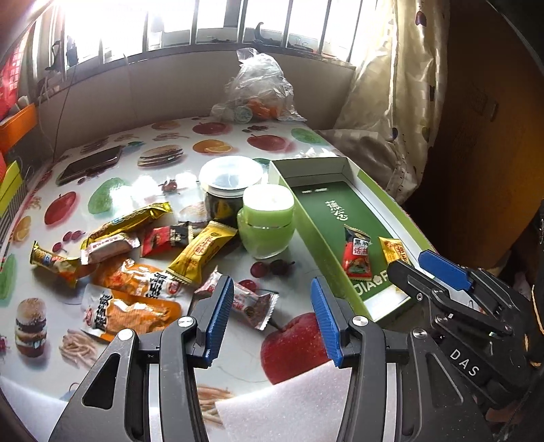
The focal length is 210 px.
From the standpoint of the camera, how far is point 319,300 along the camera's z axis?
0.099 metres

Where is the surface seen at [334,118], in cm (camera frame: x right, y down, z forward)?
(25.5, -43.3, 71.9)

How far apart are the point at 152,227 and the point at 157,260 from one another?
0.049 m

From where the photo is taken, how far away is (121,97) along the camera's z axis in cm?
38.9

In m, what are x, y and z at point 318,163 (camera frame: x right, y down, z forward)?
(0.079, -0.106, 0.321)

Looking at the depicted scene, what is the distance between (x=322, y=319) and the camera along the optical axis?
91mm

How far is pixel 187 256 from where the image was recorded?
0.188m

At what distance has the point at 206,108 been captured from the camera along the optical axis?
0.525 metres

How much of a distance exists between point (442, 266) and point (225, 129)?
48.7 cm

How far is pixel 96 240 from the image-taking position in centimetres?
18.4

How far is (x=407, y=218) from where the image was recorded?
0.244 meters

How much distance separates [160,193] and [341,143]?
0.586m

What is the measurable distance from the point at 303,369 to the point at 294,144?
0.406 meters

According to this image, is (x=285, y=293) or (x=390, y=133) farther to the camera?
(x=390, y=133)

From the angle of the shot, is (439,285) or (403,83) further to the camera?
(403,83)

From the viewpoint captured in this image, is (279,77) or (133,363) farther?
(279,77)

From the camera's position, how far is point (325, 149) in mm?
422

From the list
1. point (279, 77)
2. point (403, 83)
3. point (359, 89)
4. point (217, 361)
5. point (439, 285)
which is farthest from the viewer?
point (359, 89)

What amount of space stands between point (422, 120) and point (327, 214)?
0.566m

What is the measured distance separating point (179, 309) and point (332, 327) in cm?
14.3

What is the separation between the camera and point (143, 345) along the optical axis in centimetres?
6.3

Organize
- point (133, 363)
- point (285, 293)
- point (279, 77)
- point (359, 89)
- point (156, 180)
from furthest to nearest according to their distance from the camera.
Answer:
point (359, 89) > point (279, 77) > point (156, 180) > point (285, 293) > point (133, 363)

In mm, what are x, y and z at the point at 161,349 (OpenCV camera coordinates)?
(-39, 44, 59)
